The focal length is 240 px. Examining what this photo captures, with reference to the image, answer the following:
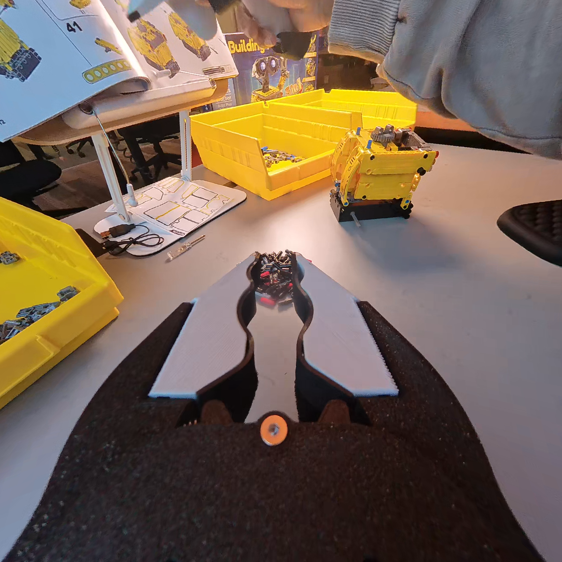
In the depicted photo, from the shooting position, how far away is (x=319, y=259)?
301 millimetres

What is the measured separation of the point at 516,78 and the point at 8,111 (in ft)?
1.278

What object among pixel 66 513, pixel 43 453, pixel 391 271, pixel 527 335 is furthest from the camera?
pixel 391 271

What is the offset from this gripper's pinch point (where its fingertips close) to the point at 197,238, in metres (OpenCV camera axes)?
(-0.126, -0.049, 0.201)

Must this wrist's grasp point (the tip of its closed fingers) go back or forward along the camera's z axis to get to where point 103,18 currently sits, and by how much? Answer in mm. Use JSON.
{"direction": "forward", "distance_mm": 70}

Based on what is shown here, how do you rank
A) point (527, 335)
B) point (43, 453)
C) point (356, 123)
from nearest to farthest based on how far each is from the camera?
point (43, 453)
point (527, 335)
point (356, 123)

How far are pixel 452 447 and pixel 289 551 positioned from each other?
0.040 m

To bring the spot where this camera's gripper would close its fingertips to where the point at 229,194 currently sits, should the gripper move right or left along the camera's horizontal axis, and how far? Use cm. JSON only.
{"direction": "left", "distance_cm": 9.8}

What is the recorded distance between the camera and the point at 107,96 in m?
0.242

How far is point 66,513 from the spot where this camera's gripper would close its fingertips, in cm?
12.9

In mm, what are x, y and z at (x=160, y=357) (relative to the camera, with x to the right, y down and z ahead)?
(-37, 24, 73)

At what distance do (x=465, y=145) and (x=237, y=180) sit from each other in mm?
571

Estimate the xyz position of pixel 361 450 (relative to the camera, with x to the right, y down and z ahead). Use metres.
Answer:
(0.017, 0.035, 0.049)

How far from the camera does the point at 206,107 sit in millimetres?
559

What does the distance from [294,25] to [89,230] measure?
404 mm

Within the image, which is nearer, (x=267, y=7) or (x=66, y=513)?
(x=66, y=513)

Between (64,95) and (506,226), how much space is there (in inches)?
19.94

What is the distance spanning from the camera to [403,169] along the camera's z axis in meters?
0.296

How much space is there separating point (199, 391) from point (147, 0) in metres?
0.329

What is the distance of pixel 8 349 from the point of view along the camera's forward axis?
6.72 inches

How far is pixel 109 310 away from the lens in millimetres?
226

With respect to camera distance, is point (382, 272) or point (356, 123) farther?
point (356, 123)

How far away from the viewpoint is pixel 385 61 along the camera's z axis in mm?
212

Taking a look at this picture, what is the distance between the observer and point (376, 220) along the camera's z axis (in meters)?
0.356

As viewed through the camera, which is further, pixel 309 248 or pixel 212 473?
pixel 309 248

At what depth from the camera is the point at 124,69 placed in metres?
0.226

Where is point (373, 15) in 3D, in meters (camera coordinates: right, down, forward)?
(0.076, -0.217, 0.193)
